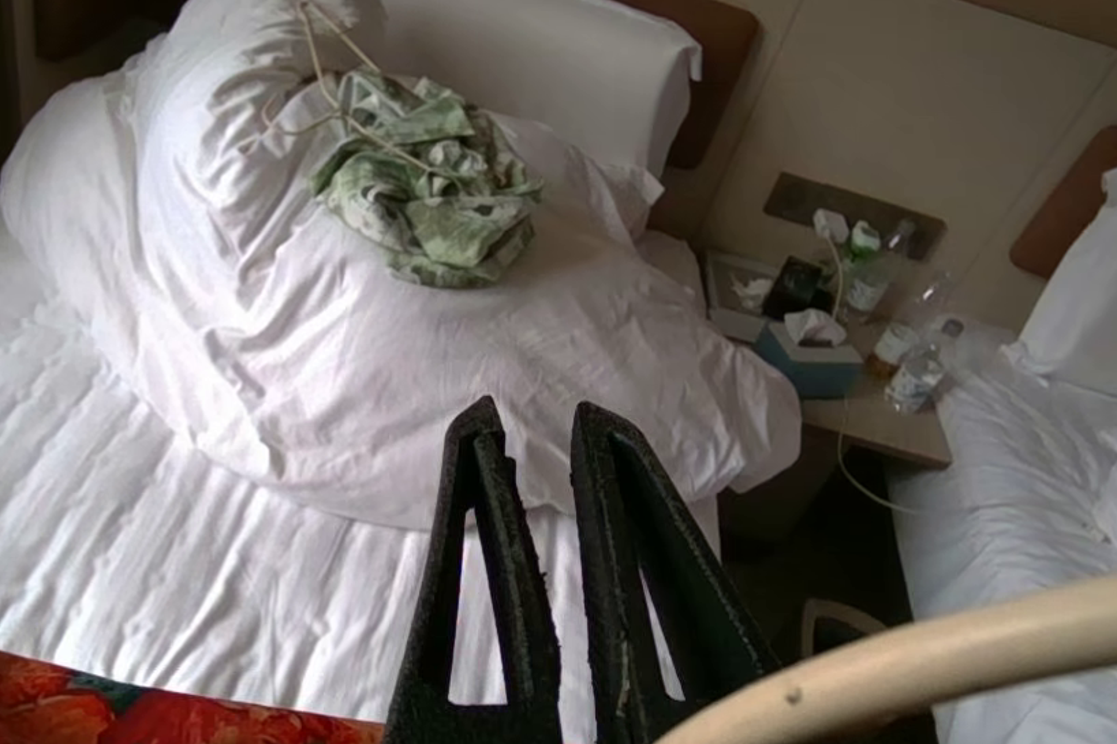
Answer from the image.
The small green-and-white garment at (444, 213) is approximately 0.289 m in width.
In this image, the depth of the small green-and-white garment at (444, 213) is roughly 0.979 m.
